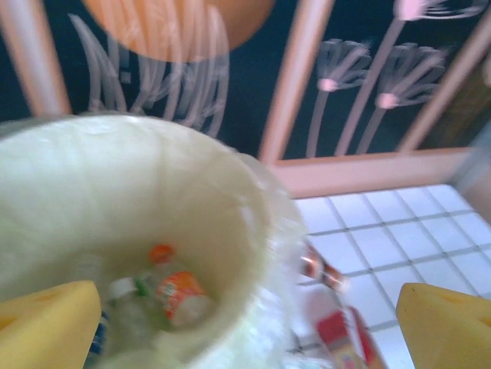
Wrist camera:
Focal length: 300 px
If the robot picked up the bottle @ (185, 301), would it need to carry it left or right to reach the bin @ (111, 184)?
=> Left
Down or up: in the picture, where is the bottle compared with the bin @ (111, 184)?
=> Down
